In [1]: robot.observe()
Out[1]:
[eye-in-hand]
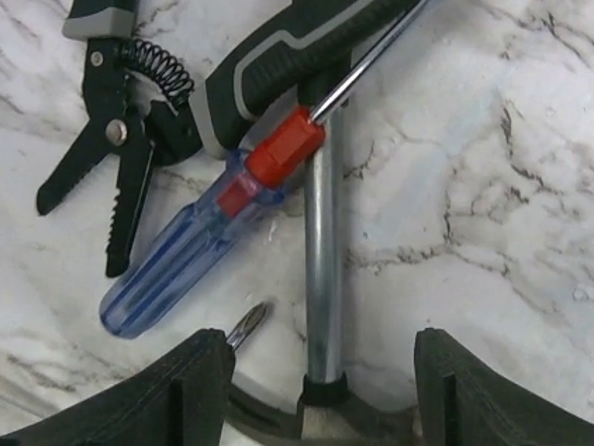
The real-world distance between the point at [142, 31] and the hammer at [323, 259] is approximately 9.4 cm.
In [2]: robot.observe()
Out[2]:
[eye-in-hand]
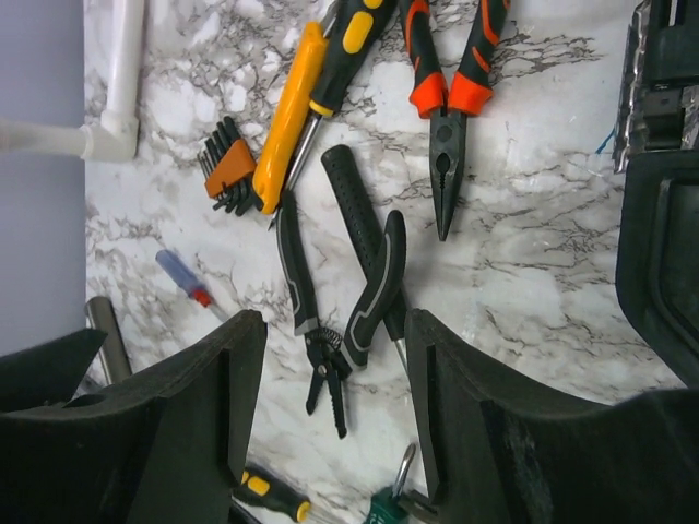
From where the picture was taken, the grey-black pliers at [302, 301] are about 30.1 cm away.
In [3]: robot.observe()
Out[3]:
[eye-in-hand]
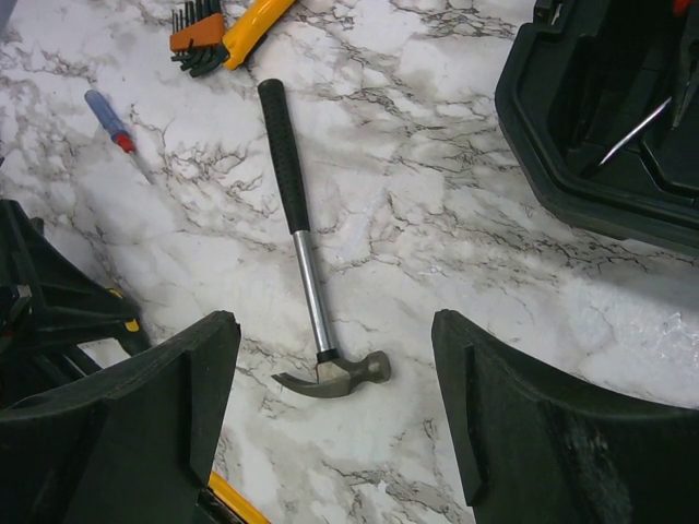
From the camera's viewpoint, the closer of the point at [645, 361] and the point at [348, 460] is the point at [645, 361].
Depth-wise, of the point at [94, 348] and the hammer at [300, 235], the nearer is the hammer at [300, 235].
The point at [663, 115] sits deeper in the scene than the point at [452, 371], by 11.3 cm.
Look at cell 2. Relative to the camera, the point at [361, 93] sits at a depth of 27.1 cm.
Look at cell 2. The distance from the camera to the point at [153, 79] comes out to 41.5 cm.
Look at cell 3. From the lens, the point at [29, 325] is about 28.2 cm away.
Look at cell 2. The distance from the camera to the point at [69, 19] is 52.6 cm.
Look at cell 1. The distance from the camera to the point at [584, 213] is 16.0 cm.
